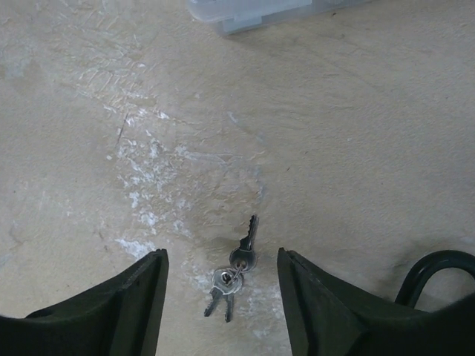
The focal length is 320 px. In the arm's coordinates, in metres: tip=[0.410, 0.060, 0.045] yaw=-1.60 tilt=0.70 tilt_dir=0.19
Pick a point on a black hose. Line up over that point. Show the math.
Black hose: at (447, 259)
Spot straight below the gripper: (233, 243)
Offset right in the image ≈ 0.105 m
Offset up in the image ≈ 0.000 m
Image right, in the arm's axes = (cos(yaw), sin(yaw)) = (cos(-1.60), sin(-1.60)) = (-0.029, -1.000)
Image up, in the arm's axes = (-sin(yaw), cos(yaw)) = (1.000, -0.029)
Move = offset right × image right + offset up × image up = 0.105 × (-0.029, -1.000) + 0.000 × (1.000, -0.029) = (-0.003, -0.105) m
New position = tip + move = (0.410, 0.060) + (-0.003, -0.105) = (0.407, -0.045) m
Length of the move = √((-0.003)² + (-0.105)²) = 0.105 m
Lined up before moving (within 0.02 m)? 0.105 ≥ 0.02, so no
